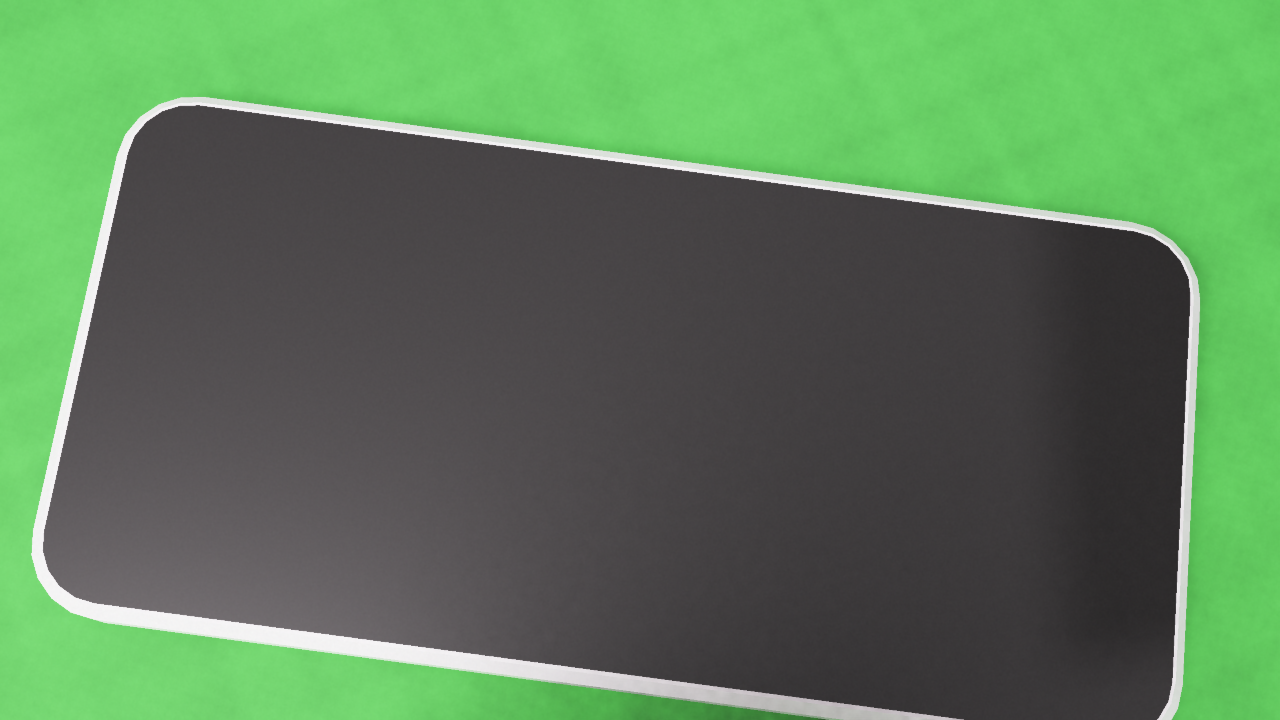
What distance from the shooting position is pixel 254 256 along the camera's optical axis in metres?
0.229

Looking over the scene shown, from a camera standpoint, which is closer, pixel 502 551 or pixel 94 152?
pixel 502 551

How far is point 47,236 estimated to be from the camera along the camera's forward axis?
237 millimetres

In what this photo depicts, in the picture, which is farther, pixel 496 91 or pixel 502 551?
pixel 496 91

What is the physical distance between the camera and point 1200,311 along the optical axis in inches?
9.47

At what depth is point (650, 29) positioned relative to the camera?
0.248 meters

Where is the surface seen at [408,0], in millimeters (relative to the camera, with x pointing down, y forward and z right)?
(-55, 248, -35)

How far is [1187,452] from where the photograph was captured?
0.227m

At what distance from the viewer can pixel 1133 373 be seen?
229 millimetres

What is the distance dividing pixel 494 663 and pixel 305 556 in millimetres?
29

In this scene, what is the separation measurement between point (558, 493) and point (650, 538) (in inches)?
0.55

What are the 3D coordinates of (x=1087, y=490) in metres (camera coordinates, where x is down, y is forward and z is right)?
(0.018, 0.225, 0.062)

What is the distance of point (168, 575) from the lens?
8.56 inches

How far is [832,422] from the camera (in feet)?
0.741

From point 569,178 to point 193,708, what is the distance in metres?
0.090

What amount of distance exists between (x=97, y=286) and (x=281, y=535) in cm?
4.4

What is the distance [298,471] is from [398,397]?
0.055ft

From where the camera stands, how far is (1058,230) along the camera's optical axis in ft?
0.768

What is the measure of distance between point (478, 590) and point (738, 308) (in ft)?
0.175

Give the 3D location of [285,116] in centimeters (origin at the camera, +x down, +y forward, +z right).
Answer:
(-3.5, 23.4, -5.1)
